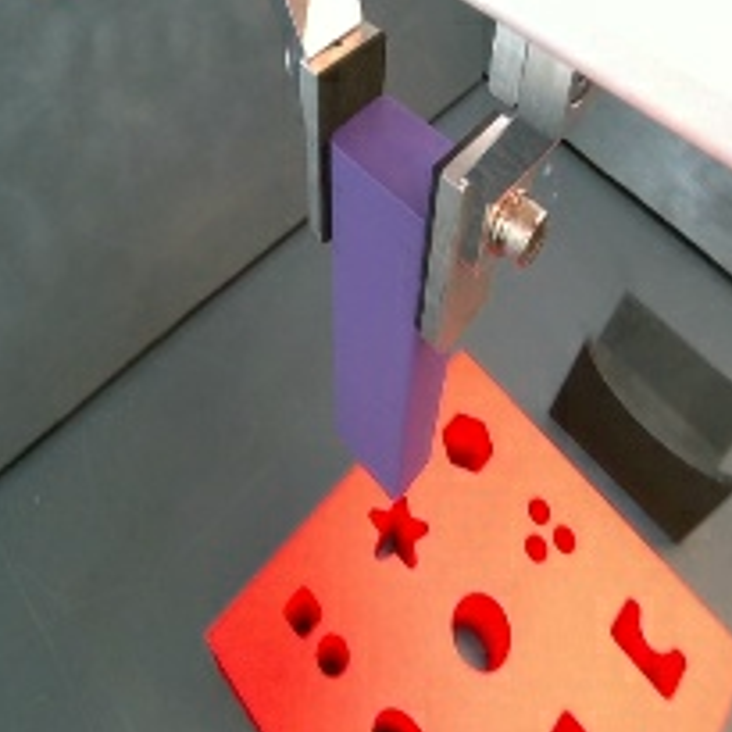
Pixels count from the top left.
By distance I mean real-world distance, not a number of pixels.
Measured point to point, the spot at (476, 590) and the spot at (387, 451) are 16.7 cm apart.
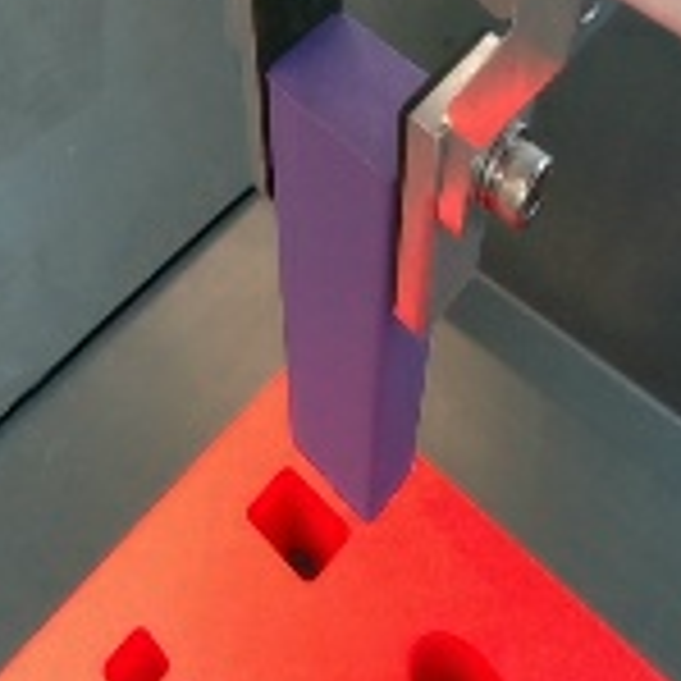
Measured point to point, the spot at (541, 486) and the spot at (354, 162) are 23.4 cm apart.
